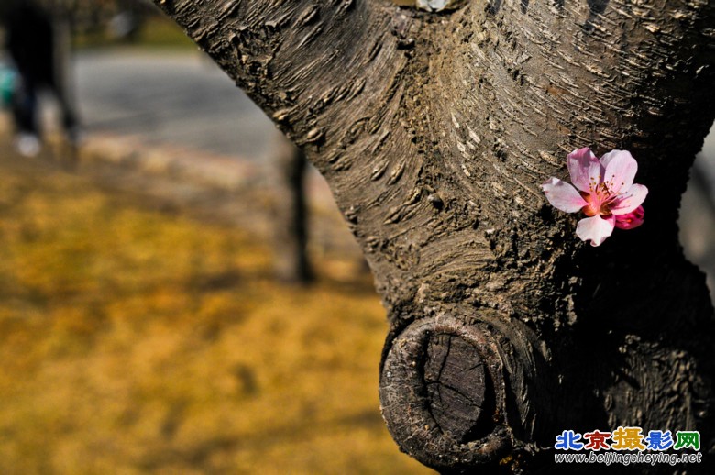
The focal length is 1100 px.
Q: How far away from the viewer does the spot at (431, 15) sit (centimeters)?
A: 43.9
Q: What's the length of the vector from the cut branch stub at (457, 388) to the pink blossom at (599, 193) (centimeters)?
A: 9.4
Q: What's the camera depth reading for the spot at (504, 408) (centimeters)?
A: 43.2
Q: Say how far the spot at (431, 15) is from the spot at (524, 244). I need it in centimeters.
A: 9.8
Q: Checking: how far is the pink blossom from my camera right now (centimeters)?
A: 42.5
